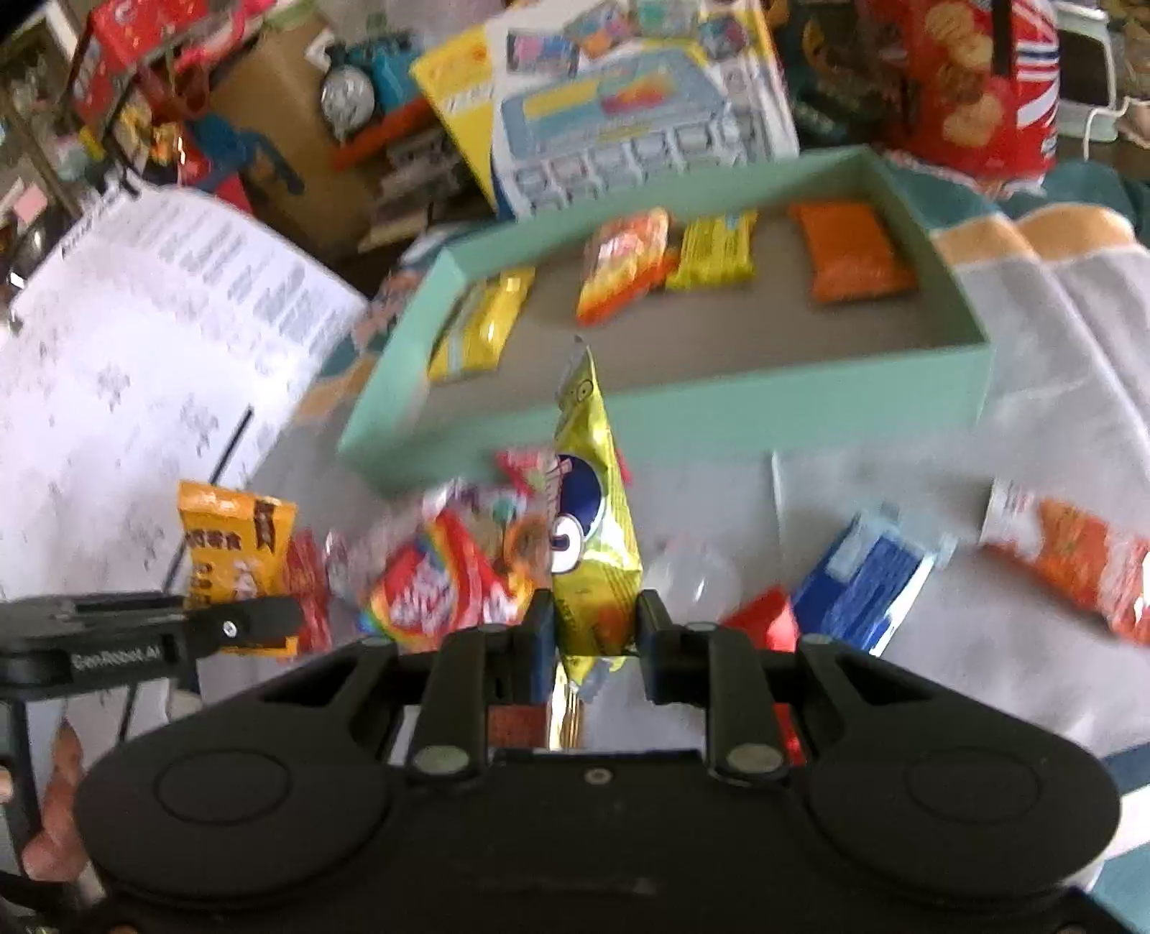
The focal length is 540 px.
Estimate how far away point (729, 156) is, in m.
0.418
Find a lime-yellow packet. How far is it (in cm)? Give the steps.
Location: (596, 569)
Endpoints: (556, 515), (629, 515)
Size in pixels = 629 − 556 = 73 px
Real size ≈ 2.0 cm
Depth = focal length × real size ÷ size in pixels = 540 × 2.0 ÷ 73 = 14.8 cm
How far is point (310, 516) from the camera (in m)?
0.391
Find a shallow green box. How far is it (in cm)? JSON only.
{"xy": [684, 394], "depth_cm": 24.3}
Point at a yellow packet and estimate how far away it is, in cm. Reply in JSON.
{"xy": [473, 342], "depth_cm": 40.6}
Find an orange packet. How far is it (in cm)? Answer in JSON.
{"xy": [852, 251], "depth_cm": 30.4}
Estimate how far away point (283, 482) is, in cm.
44.0
